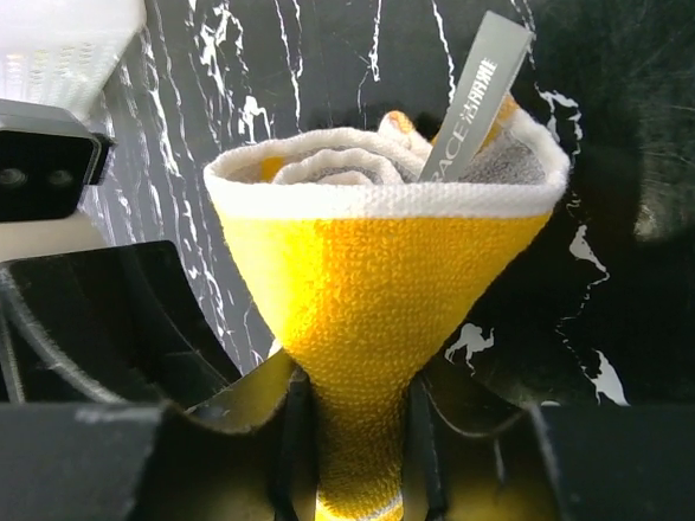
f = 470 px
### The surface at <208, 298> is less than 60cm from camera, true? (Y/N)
Y

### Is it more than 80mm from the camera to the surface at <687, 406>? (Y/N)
N

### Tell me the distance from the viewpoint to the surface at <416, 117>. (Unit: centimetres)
14.4

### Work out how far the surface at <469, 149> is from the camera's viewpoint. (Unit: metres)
0.108

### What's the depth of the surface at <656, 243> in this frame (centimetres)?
9.7

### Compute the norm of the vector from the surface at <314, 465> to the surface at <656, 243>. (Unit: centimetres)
9.2

